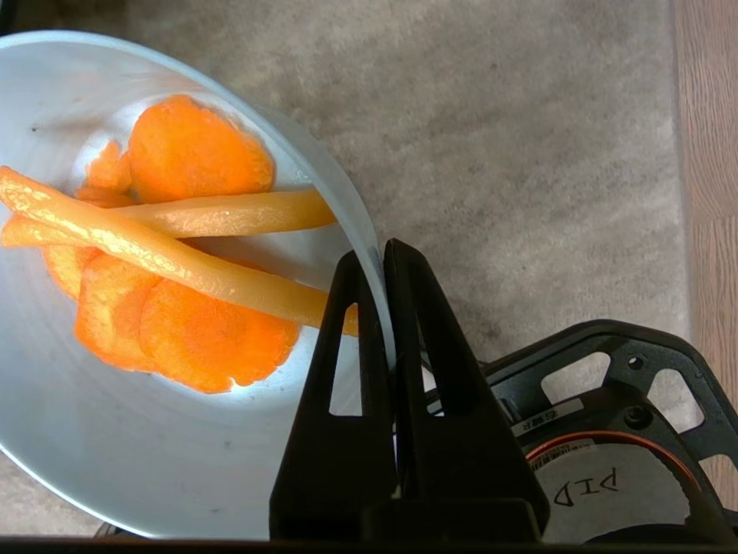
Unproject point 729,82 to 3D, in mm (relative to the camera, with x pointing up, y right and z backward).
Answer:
(253, 469, -669)

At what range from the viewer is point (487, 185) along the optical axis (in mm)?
717

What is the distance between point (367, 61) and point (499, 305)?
16.12 inches

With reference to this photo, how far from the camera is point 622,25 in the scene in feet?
2.096

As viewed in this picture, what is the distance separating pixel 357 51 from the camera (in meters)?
0.658

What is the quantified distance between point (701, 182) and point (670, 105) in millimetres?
124

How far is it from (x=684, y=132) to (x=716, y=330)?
318 millimetres

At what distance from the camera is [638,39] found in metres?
0.645

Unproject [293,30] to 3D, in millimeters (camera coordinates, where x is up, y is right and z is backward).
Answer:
(330, -103, -658)

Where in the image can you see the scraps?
(169, 254)

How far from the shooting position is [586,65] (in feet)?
2.155

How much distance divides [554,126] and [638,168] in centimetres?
13.4

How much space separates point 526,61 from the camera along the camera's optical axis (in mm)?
656

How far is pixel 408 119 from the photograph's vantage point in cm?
68.7

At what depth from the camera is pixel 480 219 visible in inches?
28.96
